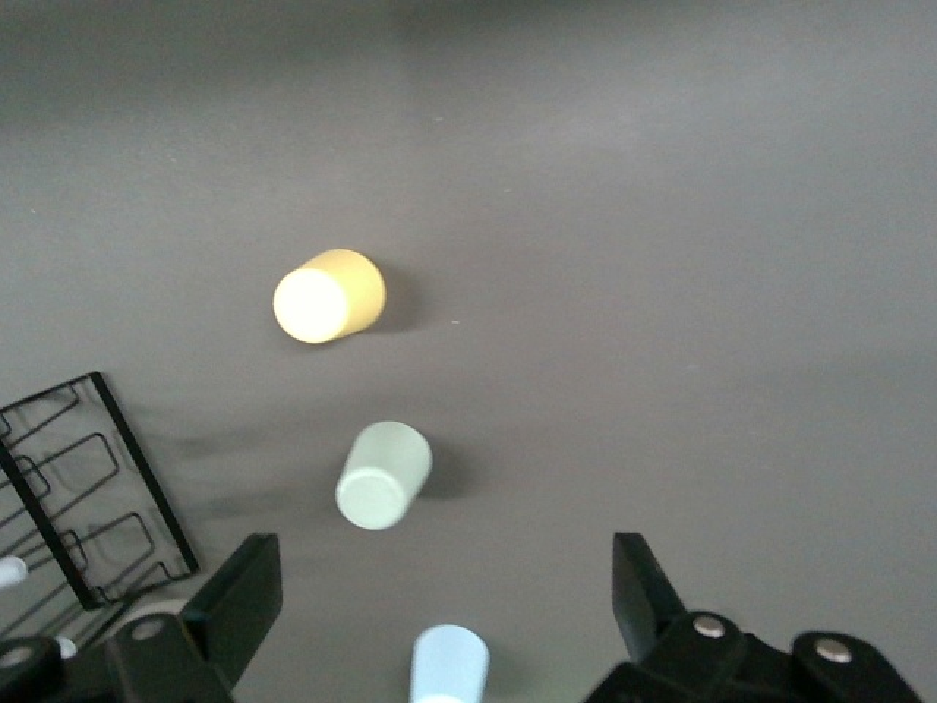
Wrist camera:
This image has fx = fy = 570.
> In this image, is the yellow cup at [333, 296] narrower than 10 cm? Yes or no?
yes
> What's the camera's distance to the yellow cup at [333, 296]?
Roughly 423 mm.
